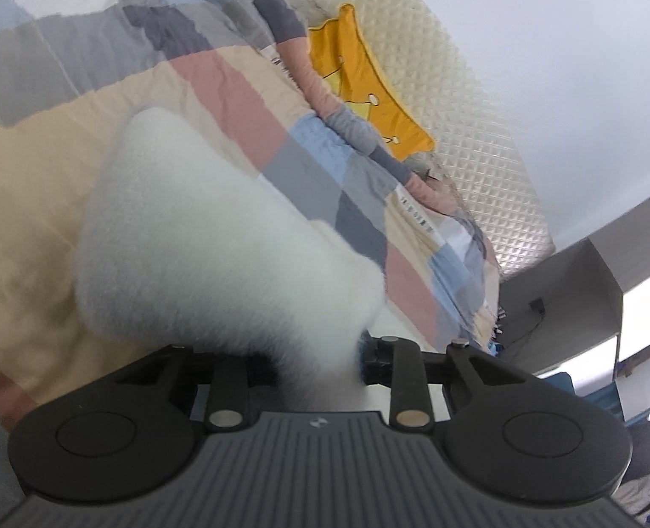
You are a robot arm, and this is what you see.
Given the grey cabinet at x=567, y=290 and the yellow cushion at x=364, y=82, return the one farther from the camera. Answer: It would be the grey cabinet.
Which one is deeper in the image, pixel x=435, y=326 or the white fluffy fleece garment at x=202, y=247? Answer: Pixel x=435, y=326 is deeper.
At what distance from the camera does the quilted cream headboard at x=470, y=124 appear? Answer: The quilted cream headboard at x=470, y=124 sits about 1162mm away.
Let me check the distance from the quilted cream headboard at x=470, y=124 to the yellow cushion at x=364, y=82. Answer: ~517mm
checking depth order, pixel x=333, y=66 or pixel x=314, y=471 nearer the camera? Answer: That's pixel x=314, y=471.
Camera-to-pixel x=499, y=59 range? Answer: Its depth is about 1026mm.
